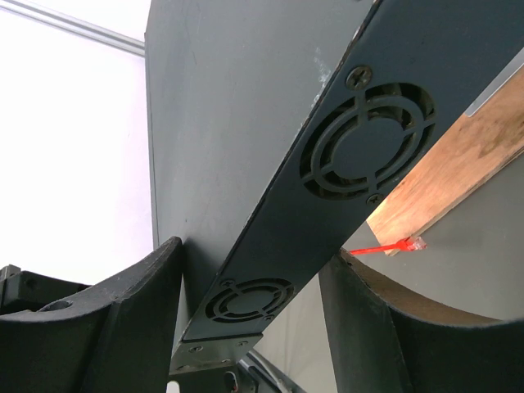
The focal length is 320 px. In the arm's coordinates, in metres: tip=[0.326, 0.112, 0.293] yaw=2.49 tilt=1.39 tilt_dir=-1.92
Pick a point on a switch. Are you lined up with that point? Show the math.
Switch: at (229, 123)
Where the gripper would land if lowered straight down: (518, 278)
Offset right in the image ~ 0.039 m (measured parallel to the ground, though from here the point appears left of the landing spot)
Offset up in the image ~ 0.031 m
Image right, in the arm's axes = (cos(yaw), sin(yaw)) = (cos(2.49), sin(2.49)) = (-0.795, 0.606)
Image up, in the arm's axes = (-sin(yaw), cos(yaw)) = (-0.606, -0.795)
Move = offset right * image right + offset up * image up = 0.039 * (-0.795, 0.606) + 0.031 * (-0.606, -0.795) = (-0.050, -0.001) m
Target = tip + move = (0.326, 0.112) + (-0.050, -0.001) = (0.276, 0.111) m
Distance to move = sqrt((-0.050)**2 + (-0.001)**2) = 0.050 m
Lined up (within 0.02 m)? 0.050 >= 0.02, so no
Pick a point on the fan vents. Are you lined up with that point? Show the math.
Fan vents: at (360, 139)
Where the gripper would land if lowered straight down: (518, 278)
Offset right in the image ~ 0.082 m (measured parallel to the ground, though from here the point appears left of the landing spot)
Offset up in the image ~ 0.008 m
Image right, in the arm's axes = (cos(yaw), sin(yaw)) = (cos(2.49), sin(2.49)) = (-0.795, 0.606)
Image up, in the arm's axes = (-sin(yaw), cos(yaw)) = (-0.606, -0.795)
Move = offset right * image right + offset up * image up = 0.082 * (-0.795, 0.606) + 0.008 * (-0.606, -0.795) = (-0.070, 0.043) m
Target = tip + move = (0.326, 0.112) + (-0.070, 0.043) = (0.256, 0.155) m
Distance to move = sqrt((-0.070)**2 + 0.043**2) = 0.082 m
Lined up (within 0.02 m)? 0.082 >= 0.02, so no
